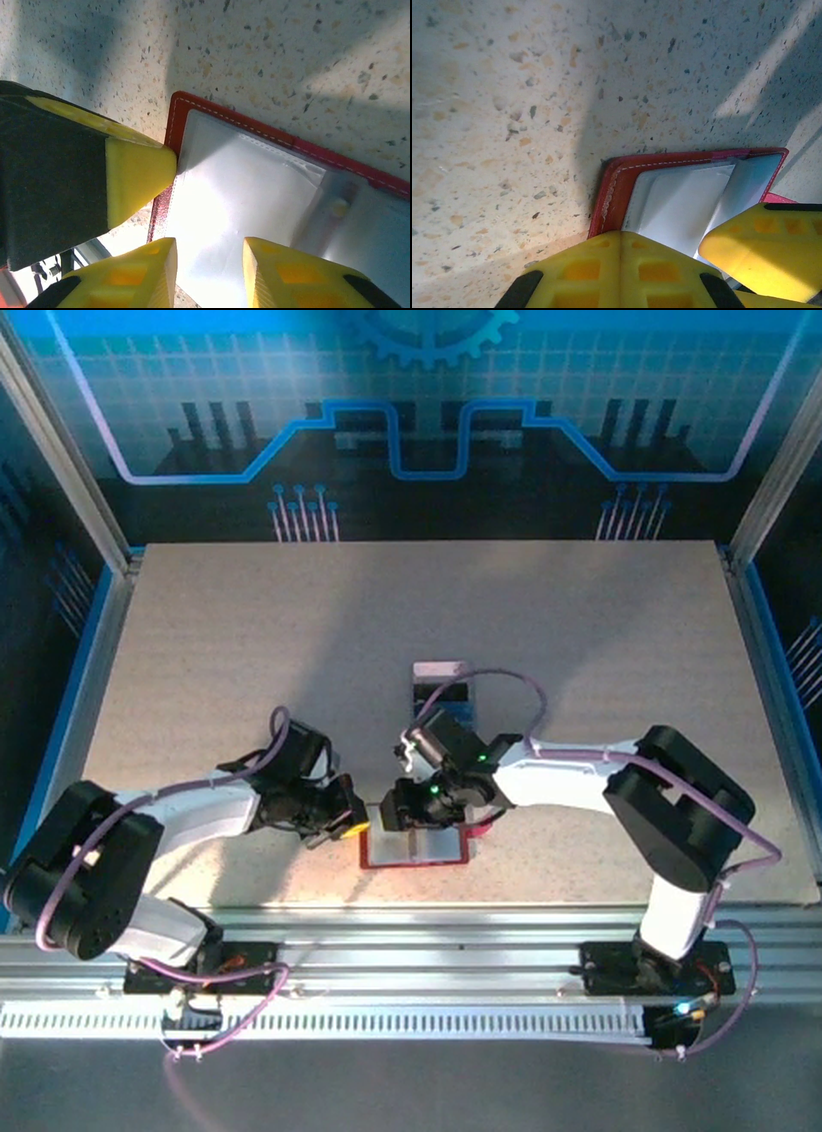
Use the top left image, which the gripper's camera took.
Query: Please determine how far apart the pale inner pocket at pixel 250,186 and the spot at 309,163 are. Tell me briefly.
Result: About 2.4 cm apart.
Query: Would the spot at 38,193 be more than 4 cm from the camera in this shot? Return a boolean.
Result: true
Query: camera to the spot at 385,39 distance pls
Tell me briefly.
Result: Estimated at 6.8 cm.
Query: Depth to the pale inner pocket at pixel 250,186, please. Tell me briefly.
Result: That's 9.8 cm.
Query: Need depth of the spot at 278,211 from the camera. Tell me briefly.
Result: Its depth is about 9.2 cm.
Query: What's the range from the camera to the spot at 225,240? Tell me briefly.
Result: 11.2 cm, roughly.
Query: Does the camera see the spot at 309,163 from a shorter distance than the spot at 174,129? Return a boolean.
Result: true
